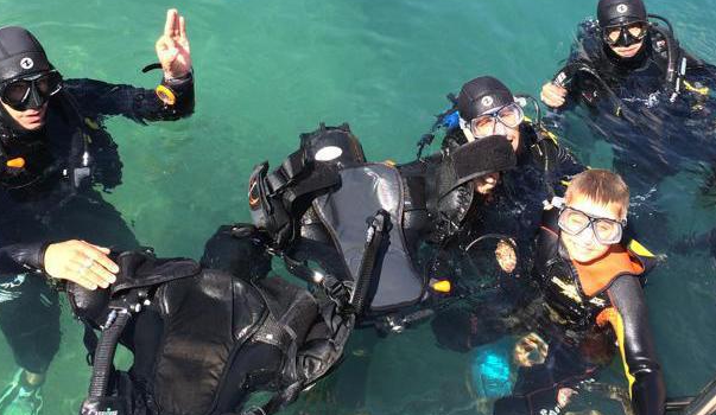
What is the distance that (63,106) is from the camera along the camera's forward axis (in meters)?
4.54

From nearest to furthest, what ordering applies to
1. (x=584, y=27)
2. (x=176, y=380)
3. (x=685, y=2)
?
1. (x=176, y=380)
2. (x=584, y=27)
3. (x=685, y=2)

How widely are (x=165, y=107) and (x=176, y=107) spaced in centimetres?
7

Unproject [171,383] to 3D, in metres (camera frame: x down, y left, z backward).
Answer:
(0.91, 0.96, -3.84)

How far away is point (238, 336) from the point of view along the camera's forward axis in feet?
13.0

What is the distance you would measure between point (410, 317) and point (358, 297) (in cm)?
56

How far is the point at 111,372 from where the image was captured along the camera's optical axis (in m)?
3.47

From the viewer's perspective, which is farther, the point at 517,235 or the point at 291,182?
the point at 517,235

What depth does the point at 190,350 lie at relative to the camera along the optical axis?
3.95m

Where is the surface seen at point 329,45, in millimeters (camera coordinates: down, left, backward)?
(-1529, 269, -6977)

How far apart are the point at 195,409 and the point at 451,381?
5.61 feet

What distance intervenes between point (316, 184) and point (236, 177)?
6.00 feet

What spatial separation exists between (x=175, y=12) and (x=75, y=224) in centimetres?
170

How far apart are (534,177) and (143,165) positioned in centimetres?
303

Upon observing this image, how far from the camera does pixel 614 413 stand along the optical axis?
4488mm

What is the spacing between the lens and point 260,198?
4.17 meters

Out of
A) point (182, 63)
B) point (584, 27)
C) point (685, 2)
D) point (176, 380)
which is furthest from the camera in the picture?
point (685, 2)

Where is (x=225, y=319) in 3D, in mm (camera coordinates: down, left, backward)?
(605, 717, -4010)

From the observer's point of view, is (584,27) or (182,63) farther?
(584,27)

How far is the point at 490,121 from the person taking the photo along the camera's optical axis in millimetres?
4590

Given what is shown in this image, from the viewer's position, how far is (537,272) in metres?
4.45

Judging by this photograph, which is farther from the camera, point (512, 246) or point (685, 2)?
point (685, 2)

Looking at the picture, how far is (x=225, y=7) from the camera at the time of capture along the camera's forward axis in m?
7.12
